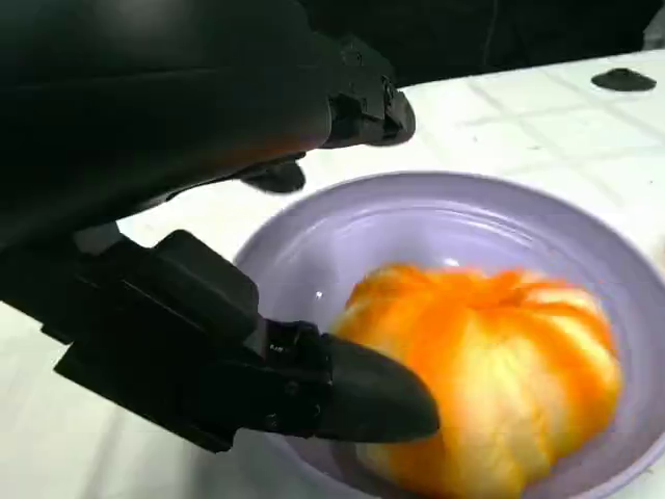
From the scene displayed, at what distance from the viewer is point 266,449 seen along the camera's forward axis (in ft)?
0.544

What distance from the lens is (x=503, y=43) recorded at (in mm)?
579

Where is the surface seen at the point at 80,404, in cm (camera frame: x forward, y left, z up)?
(19.1, 12.1, -7.3)

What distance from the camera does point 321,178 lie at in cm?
33.4

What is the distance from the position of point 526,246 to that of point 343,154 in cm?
18.5

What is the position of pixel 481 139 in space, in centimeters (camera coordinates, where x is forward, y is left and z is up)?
(35.6, -12.5, 9.7)

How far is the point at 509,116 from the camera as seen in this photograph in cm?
38.8

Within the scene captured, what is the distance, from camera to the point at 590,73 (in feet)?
1.492

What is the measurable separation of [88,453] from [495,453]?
0.164m

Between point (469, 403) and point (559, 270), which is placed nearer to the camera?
point (469, 403)

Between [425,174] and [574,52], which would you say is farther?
[574,52]

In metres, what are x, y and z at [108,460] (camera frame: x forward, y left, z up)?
(0.170, 0.096, -0.088)

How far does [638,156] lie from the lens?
312 mm

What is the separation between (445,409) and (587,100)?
403mm

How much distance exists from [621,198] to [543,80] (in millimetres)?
237

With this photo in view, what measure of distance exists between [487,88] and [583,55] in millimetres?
258

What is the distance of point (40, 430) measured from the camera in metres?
0.183

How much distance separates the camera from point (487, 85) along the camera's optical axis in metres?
0.454

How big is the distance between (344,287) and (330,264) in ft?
0.061

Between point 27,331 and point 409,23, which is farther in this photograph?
point 409,23

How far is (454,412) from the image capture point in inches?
4.65

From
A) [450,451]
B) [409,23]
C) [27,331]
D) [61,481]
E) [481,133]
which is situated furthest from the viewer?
[409,23]

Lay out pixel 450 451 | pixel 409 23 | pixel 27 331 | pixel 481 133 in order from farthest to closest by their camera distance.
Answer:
pixel 409 23 → pixel 481 133 → pixel 27 331 → pixel 450 451
